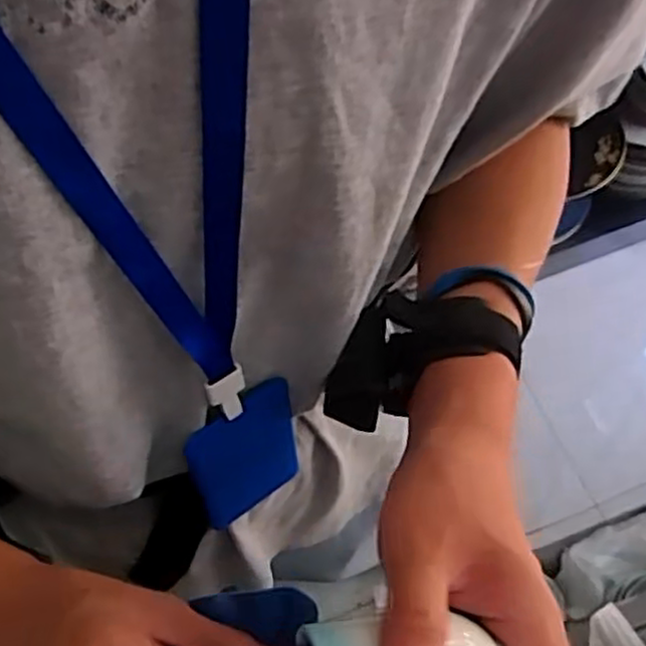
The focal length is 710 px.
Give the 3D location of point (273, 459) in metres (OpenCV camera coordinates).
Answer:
(-0.032, 0.087, 0.434)

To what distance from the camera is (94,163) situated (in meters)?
0.242

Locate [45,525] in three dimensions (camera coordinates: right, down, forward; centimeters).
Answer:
(-18.0, 13.2, 42.9)

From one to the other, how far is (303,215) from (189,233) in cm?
4.7

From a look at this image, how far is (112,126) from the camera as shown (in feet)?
0.781

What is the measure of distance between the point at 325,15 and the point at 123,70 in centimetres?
6.4

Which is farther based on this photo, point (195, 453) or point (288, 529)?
point (288, 529)

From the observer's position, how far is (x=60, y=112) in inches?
8.88

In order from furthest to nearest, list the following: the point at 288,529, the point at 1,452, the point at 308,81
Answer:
the point at 288,529 → the point at 1,452 → the point at 308,81

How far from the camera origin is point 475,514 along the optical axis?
288 mm

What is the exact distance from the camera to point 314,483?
504 mm

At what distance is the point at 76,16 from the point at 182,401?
7.54 inches

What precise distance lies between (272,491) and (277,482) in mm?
10

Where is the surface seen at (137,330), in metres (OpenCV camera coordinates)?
(-0.083, 0.005, 0.313)

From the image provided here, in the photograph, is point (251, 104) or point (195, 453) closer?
point (251, 104)

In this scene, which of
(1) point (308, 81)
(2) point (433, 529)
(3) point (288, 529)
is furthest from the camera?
(3) point (288, 529)

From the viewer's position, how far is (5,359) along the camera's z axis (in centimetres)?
28.4

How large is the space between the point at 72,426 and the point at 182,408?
0.219ft

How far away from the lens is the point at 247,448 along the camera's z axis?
1.323ft

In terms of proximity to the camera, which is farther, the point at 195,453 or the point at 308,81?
the point at 195,453

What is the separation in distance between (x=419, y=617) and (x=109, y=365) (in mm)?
165

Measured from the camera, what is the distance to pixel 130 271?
27.7cm

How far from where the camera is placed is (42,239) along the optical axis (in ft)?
0.808
